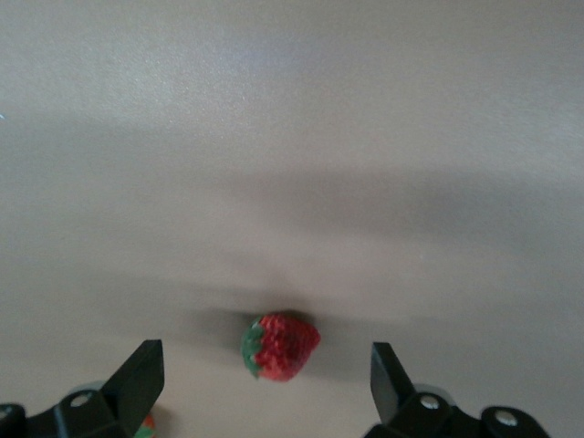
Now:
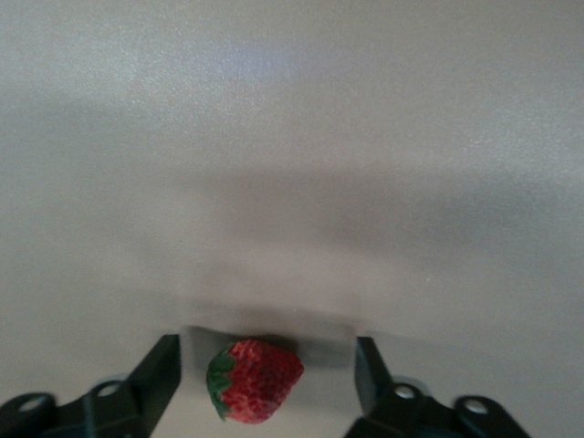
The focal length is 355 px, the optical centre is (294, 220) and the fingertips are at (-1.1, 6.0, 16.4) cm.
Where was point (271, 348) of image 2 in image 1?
[292, 319]
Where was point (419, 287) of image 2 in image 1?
[418, 270]
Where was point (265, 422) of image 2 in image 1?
[290, 381]
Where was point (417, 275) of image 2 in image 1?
[415, 257]
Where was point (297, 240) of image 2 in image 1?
[310, 229]
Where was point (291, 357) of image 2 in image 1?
[310, 327]
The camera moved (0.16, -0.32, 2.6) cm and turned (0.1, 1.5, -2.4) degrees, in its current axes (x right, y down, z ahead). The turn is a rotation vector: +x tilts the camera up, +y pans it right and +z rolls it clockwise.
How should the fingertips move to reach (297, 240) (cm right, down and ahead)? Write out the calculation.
In image 1: (310, 229)
Lens distortion: small
Corrected for the turn = (310, 229) rotated by (-0.1, -1.5, 2.4) degrees = (300, 230)
Parallax in y = 230 − 240 = -10 px
Pixels from centre = 230 − 220 = 10 px
Depth = (focal length × move down − pixels from centre × move ahead) ÷ parallax = (355 × (-0.32) − 10 × 2.6) ÷ (-10) = (-113.6 − 26) ÷ (-10) = -139.6 ÷ (-10) = 14.0 cm
Right of the camera = (x − centre x) × depth ÷ focal length = (297 − 294) × 14.0 ÷ 355 = 0.1 cm
Down from the camera = (y − centre y) × depth ÷ focal length = (240 − 220) × 14.0 ÷ 355 = 0.8 cm
Offset = (right, down, depth) − fingertips = (0.1, 0.8, 14.0) − (-1.1, 6.0, 16.4) = (1.2, -5.2, -2.4) cm
Between the fingers? no
